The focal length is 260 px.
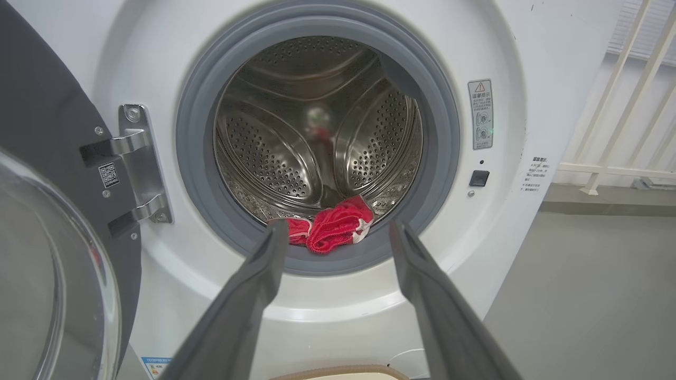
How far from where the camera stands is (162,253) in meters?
0.319

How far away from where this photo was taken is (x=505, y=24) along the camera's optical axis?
0.239 m

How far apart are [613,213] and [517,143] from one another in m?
1.491

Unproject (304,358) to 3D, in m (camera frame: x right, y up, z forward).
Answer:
(-0.057, -0.290, 0.420)

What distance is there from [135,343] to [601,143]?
1.934m

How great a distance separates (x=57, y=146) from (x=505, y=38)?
15.54 inches

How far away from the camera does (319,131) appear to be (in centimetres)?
59.4

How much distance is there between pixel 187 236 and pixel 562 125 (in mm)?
474

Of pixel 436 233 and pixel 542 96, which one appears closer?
pixel 542 96

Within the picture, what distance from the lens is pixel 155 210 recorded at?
0.283 meters

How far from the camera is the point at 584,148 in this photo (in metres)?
1.257

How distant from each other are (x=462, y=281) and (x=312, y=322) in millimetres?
234

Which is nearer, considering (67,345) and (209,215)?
(67,345)

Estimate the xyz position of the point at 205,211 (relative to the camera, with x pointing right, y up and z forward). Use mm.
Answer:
(-162, -33, 308)

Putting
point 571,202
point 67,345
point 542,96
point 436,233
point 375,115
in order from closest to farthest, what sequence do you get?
point 67,345, point 542,96, point 436,233, point 375,115, point 571,202

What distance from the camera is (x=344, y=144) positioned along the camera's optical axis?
0.612m

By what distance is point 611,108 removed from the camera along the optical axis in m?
1.174

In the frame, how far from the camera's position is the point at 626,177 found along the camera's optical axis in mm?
1305

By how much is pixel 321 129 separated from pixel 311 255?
31.4 cm

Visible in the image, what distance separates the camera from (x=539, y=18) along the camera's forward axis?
238mm

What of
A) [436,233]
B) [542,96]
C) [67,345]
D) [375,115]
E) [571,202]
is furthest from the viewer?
[571,202]

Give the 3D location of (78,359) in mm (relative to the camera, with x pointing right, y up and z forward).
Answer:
(-211, -142, 191)

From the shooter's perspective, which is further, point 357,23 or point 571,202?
point 571,202
